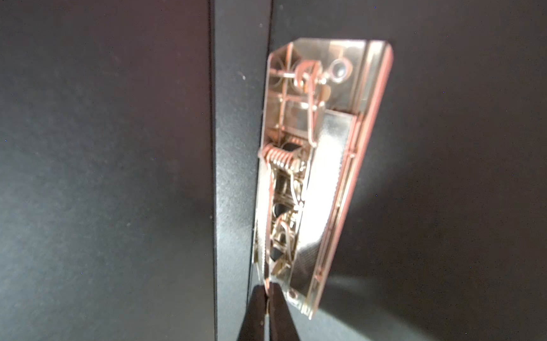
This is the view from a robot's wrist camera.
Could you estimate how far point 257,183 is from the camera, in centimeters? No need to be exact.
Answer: Looks like 11 centimeters.
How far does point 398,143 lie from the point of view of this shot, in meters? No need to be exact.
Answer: It's 0.06 meters away.
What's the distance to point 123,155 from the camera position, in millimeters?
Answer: It's roughly 70 millimeters from the lens.
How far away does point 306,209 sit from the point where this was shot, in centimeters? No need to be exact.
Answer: Depth: 9 centimeters.
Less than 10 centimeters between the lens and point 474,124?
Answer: Yep
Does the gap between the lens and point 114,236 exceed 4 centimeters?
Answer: Yep
